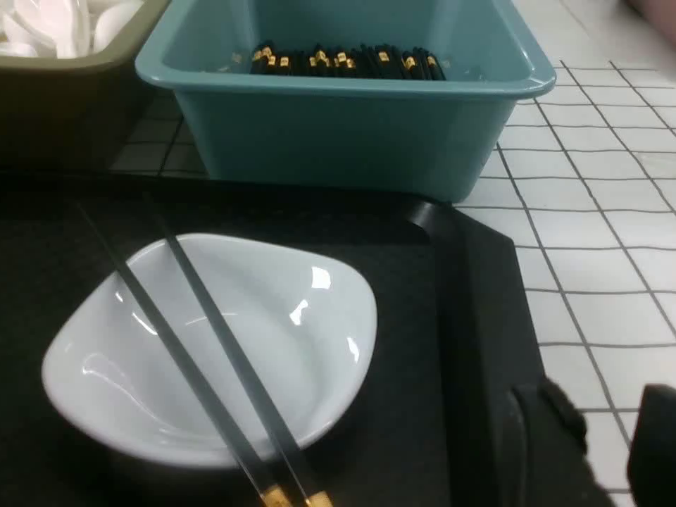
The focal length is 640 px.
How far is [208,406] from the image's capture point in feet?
0.883

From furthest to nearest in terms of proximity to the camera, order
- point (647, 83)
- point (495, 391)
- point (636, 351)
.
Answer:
point (647, 83), point (636, 351), point (495, 391)

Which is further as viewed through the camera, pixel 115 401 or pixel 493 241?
pixel 493 241

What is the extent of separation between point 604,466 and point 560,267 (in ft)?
0.437

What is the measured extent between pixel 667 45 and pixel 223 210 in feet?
1.704

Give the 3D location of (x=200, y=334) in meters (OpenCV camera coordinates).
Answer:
(-0.066, 0.039, 0.310)

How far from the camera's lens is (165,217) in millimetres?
396

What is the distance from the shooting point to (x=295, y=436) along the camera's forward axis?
9.82 inches

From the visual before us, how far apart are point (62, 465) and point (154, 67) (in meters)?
0.211

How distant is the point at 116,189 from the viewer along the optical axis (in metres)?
0.409

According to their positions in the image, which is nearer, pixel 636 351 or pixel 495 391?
pixel 495 391

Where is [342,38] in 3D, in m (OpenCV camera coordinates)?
(0.005, -0.205, 0.614)

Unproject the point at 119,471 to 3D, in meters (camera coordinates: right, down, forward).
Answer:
(-0.088, 0.088, 0.260)

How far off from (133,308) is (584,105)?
41.5cm

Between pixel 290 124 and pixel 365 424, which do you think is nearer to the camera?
pixel 365 424

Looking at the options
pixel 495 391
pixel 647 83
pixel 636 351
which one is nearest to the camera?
pixel 495 391

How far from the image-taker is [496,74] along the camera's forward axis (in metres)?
0.421

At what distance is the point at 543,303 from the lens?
34.6cm

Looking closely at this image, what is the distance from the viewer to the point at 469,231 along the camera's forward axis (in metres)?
0.350

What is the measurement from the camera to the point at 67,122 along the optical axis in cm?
39.0

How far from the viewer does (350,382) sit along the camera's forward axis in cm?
26.3

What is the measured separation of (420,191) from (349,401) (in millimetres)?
192

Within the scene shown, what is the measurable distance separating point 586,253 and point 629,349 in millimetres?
79
